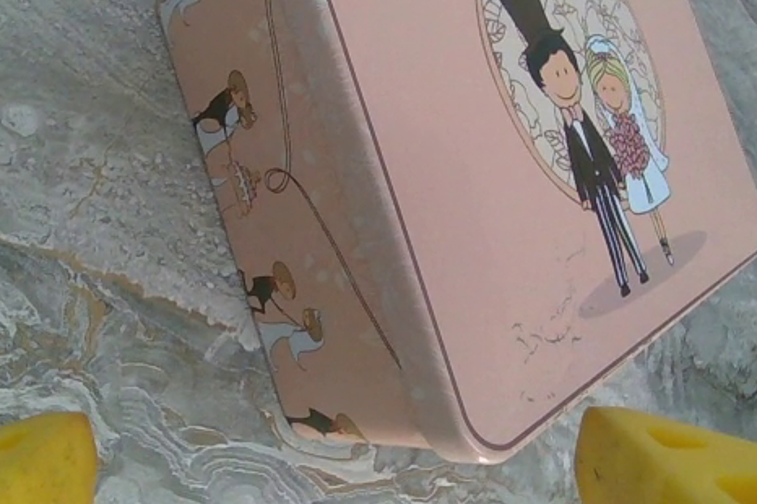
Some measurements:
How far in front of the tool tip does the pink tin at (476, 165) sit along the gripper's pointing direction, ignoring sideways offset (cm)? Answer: 10.2 cm
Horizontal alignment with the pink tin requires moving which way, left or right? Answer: right
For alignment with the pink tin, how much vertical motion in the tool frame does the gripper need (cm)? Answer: up by 0.3 cm
